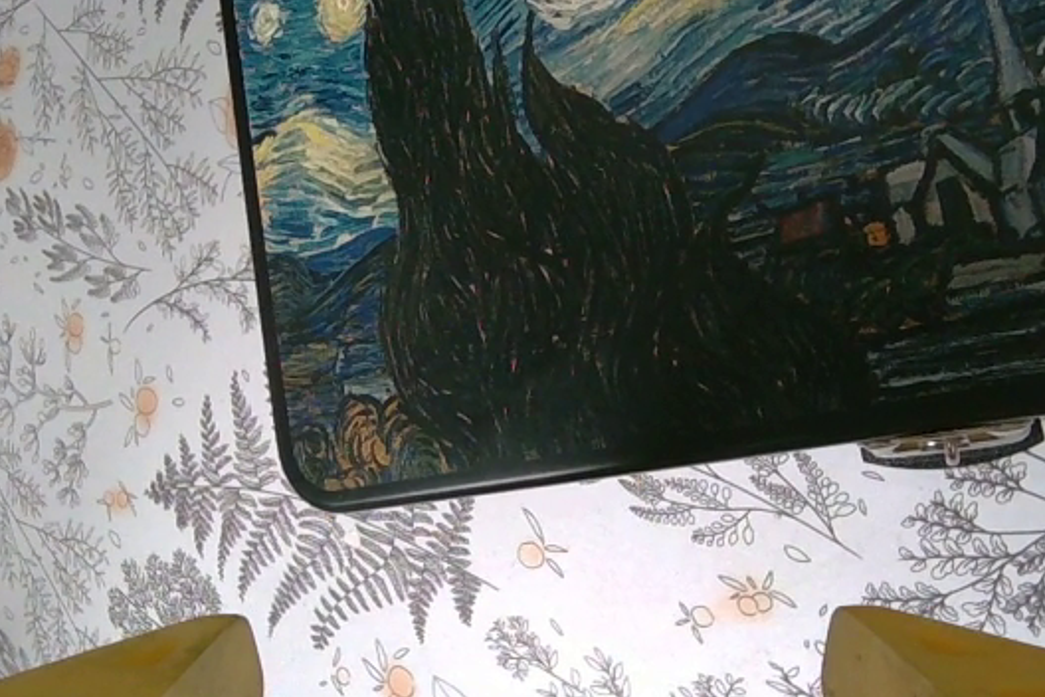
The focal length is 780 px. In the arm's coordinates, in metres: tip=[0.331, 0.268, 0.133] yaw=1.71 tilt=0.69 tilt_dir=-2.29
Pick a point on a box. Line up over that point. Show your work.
Box: pixel (646, 175)
Where the gripper would land: (759, 514)
Offset right in the image ≈ 0.004 m
Offset up in the image ≈ 0.065 m
Image right, in the arm's axes = (cos(yaw), sin(yaw)) = (cos(1.71), sin(1.71)) = (-0.139, 0.990)
Image up, in the arm's axes = (-sin(yaw), cos(yaw)) = (-0.990, -0.139)
Move = offset right × image right + offset up × image up = 0.004 × (-0.139, 0.990) + 0.065 × (-0.990, -0.139) = (-0.065, -0.005) m
Goal = tip + move = (0.331, 0.268) + (-0.065, -0.005) = (0.266, 0.263) m
Length of the move = √((-0.065)² + (-0.005)²) = 0.065 m
Lined up before the move (within 0.02 m)? 0.065 ≥ 0.02, so no
